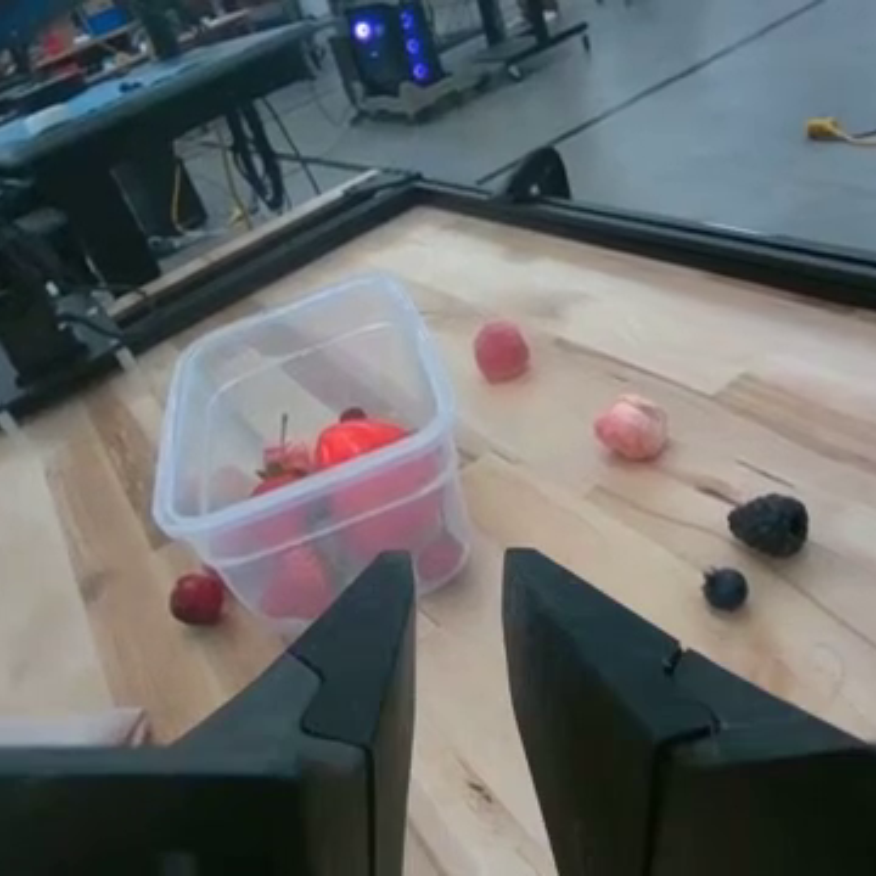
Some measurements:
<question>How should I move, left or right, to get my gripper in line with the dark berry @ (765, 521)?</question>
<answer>For the dark berry @ (765, 521), it's right.</answer>
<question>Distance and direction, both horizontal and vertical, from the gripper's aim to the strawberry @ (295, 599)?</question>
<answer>0.046 m left and 0.118 m down should do it.</answer>
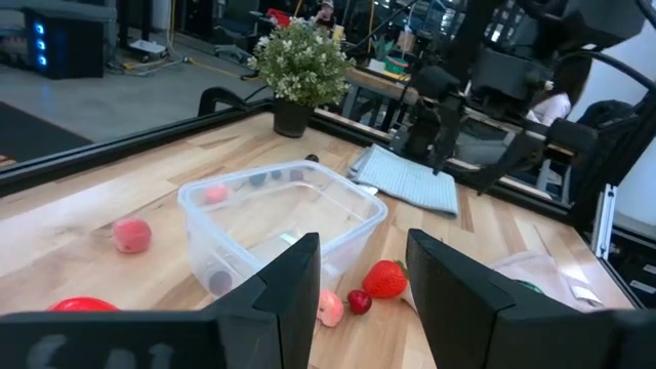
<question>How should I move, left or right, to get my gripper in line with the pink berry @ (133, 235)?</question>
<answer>For the pink berry @ (133, 235), it's left.</answer>
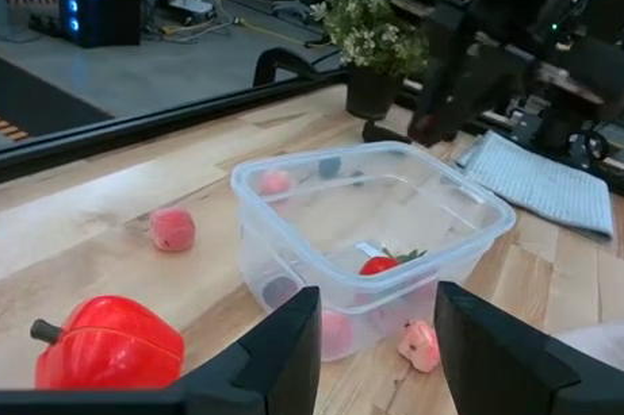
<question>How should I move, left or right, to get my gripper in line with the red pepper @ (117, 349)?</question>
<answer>For the red pepper @ (117, 349), it's left.</answer>
